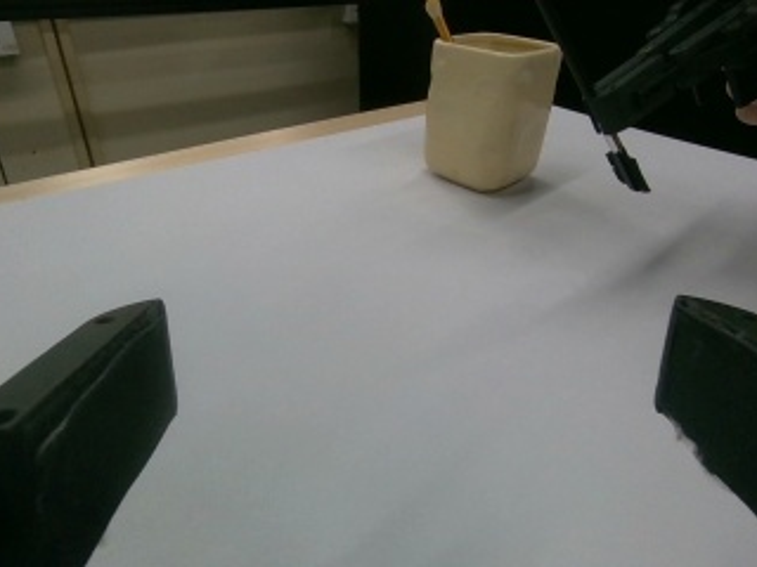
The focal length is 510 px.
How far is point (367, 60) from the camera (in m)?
1.394
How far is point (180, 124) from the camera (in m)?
1.515
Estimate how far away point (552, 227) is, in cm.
38.3
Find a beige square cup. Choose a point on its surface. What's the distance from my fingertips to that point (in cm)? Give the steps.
Where the fingertips would meet: at (412, 313), depth ~ 11.2 cm
Beige square cup: at (495, 69), depth ~ 37.0 cm
Ahead = object depth - fingertip depth = 37.0 - 11.2 = 25.8 cm
Right of the fingertips ~ 8.5 cm
Down from the fingertips ~ -16.2 cm
Straight-line distance = sqrt(ahead**2 + right**2 + down**2) = sqrt(25.8**2 + 8.5**2 + (-16.2)**2) = 31.6 cm
